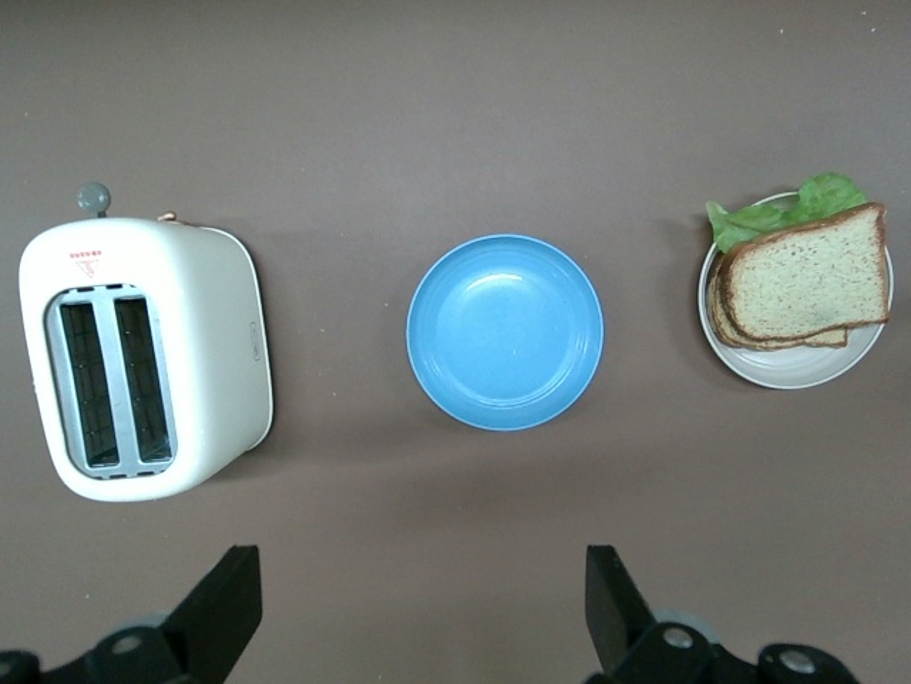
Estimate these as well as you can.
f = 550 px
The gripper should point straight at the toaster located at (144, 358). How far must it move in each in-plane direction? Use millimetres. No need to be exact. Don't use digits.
Left: two hundred forty-seven millimetres, then up: twenty-nine millimetres.
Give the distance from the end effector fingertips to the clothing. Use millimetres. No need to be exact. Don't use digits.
Not visible.
